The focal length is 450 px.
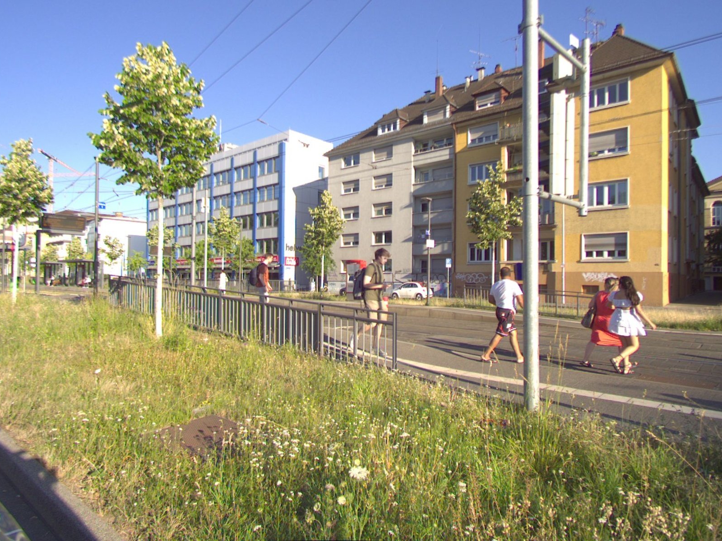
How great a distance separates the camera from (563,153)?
6.24m

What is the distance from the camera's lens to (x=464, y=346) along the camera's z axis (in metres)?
9.55

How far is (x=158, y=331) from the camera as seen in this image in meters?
7.81

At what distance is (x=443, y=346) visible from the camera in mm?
9507

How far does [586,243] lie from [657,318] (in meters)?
26.9

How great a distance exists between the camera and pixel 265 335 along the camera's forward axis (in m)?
7.95

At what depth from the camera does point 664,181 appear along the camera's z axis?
2952 centimetres

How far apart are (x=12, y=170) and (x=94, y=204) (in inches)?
112

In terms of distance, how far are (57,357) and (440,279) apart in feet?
118

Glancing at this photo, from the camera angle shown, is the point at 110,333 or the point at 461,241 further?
the point at 461,241

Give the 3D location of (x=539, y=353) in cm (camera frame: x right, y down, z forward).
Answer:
(347, 157, 901)

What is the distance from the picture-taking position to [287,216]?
180 feet

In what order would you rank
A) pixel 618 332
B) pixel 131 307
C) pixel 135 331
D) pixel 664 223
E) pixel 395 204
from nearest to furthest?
pixel 618 332
pixel 135 331
pixel 131 307
pixel 664 223
pixel 395 204

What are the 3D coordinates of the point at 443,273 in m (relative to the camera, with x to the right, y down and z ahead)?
(7.57, 0.27, 42.09)

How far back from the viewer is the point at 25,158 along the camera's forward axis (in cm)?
1433

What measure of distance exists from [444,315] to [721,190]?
90.3 m

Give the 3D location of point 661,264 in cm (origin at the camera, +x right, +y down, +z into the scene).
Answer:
(1823, -37, 2861)

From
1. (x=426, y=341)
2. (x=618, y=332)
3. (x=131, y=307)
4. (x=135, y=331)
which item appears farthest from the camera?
(x=131, y=307)

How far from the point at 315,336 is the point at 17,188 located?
12.8 meters

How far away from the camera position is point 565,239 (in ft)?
105

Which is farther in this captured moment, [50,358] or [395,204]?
[395,204]

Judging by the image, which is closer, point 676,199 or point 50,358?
point 50,358

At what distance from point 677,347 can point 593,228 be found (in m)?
22.8
